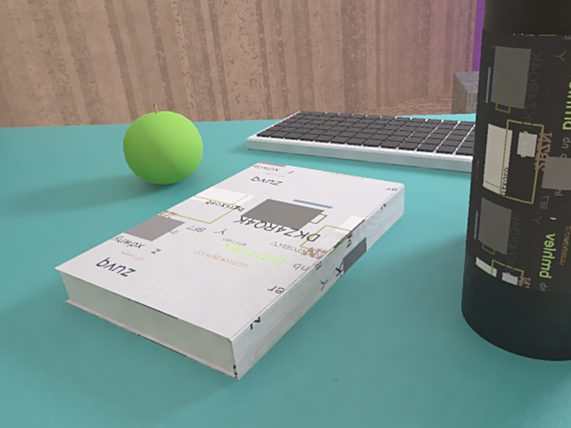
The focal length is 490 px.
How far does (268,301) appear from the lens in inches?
10.03

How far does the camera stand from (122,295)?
27.4 cm

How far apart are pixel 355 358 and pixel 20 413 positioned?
160 mm

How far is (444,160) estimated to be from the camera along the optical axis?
1.508ft

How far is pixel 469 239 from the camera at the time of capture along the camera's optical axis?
246mm

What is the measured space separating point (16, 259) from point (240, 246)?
184mm

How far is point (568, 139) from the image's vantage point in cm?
18.6

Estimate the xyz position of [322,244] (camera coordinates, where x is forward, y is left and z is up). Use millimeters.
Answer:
(304, -23, -19)

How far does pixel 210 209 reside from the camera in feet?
1.204

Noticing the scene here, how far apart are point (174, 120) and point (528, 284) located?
0.349 meters

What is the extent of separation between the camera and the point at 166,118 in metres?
0.466

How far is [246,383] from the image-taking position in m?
0.239

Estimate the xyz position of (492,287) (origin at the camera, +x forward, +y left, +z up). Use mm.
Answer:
(233, -101, -36)

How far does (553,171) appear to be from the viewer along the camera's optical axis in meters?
0.193

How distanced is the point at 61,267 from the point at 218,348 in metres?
0.126

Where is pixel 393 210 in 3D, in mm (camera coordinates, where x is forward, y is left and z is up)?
(371, -83, 2)
